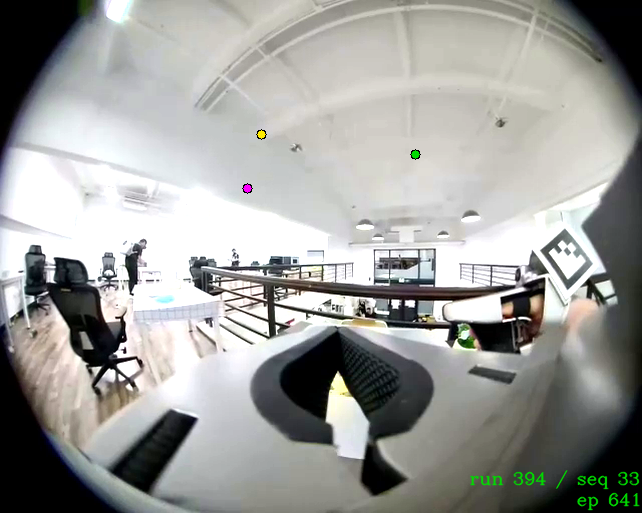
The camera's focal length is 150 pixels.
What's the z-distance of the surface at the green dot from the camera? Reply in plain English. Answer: The distance between the camera and the surface at the green dot comes out to 2.55m.
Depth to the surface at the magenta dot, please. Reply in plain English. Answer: The surface at the magenta dot is at a depth of 2.26m.
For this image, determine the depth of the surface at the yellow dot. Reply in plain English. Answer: By my estimate, the surface at the yellow dot is 2.14m from the camera.
